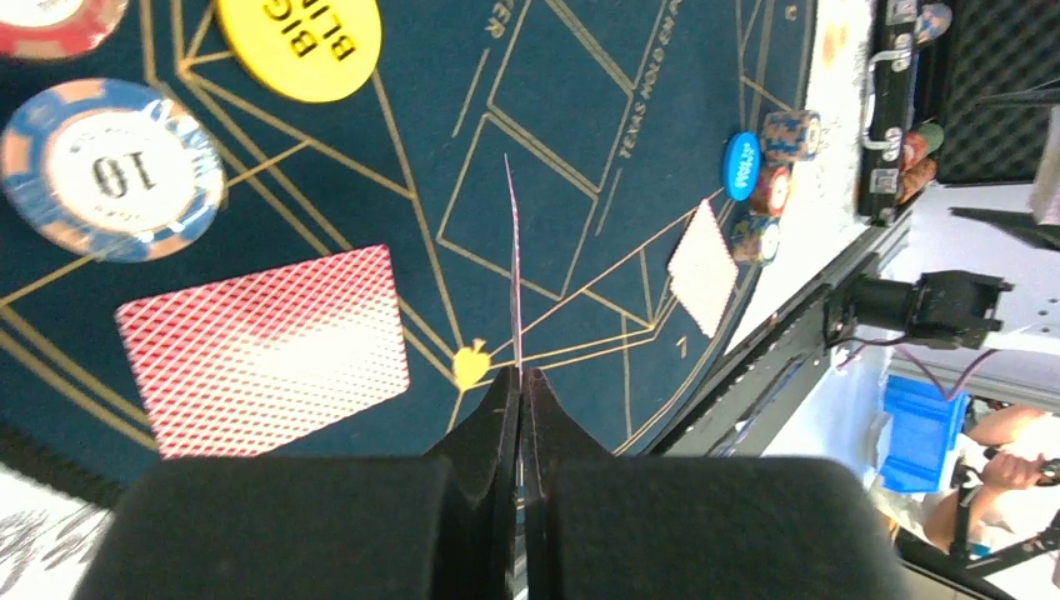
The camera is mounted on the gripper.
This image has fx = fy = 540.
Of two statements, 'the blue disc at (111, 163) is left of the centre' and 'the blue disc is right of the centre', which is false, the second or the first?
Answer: The second
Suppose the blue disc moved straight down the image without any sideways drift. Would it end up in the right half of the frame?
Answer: No
